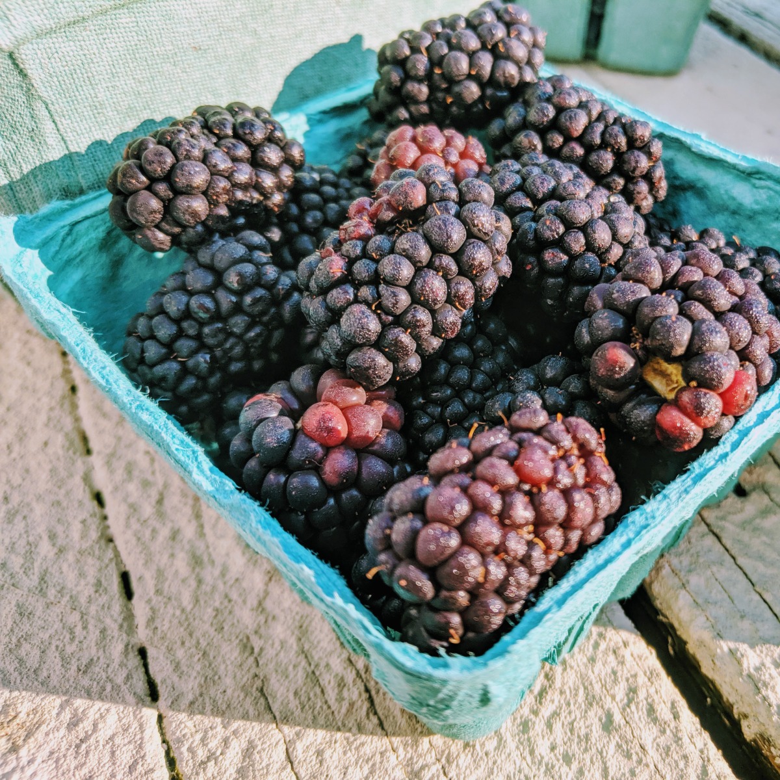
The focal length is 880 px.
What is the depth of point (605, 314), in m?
0.106
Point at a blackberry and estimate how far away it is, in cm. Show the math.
Position in the image: (489, 526)
Endpoints: (402, 617), (594, 429)
Apparent size = √((594 - 402)² + (617 - 429)²) = 269 px
Actual size ≈ 2.9 cm
Distance = focal length · actual size / apparent size = 880 · 2.9 / 269 = 9.5 cm
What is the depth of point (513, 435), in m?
0.101
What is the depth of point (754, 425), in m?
0.110
